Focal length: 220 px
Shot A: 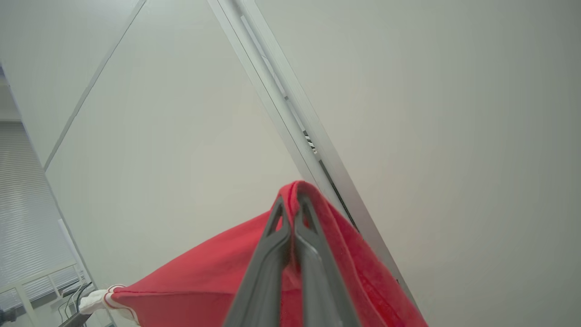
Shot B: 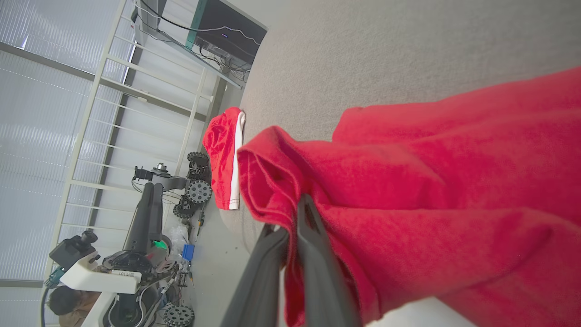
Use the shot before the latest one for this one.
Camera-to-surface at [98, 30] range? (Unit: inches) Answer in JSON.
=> {"result_in": 22}
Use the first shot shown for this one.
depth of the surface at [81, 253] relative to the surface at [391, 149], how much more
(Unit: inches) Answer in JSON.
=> {"result_in": 19}
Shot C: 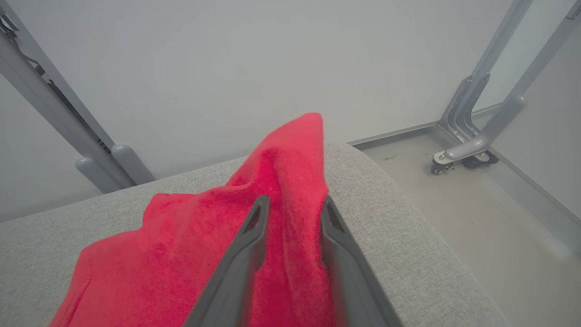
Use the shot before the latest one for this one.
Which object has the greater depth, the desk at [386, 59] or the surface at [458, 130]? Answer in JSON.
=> {"result": "desk at [386, 59]"}
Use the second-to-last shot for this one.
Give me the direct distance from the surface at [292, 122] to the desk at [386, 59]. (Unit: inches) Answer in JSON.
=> {"result_in": 5}
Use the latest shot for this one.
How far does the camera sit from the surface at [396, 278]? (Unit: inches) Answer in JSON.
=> {"result_in": 8}
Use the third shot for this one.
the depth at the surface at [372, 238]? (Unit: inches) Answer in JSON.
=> {"result_in": 9}
